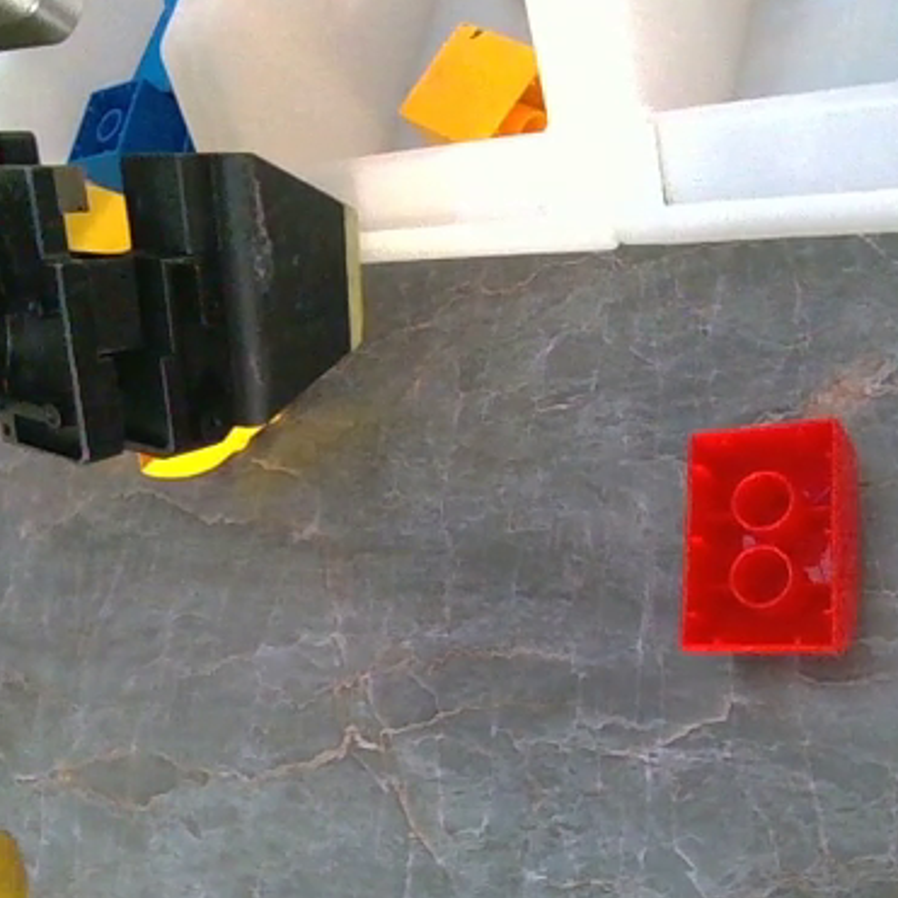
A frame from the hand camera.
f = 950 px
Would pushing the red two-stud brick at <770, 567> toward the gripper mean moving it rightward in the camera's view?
no

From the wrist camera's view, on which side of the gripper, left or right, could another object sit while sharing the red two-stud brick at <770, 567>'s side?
right

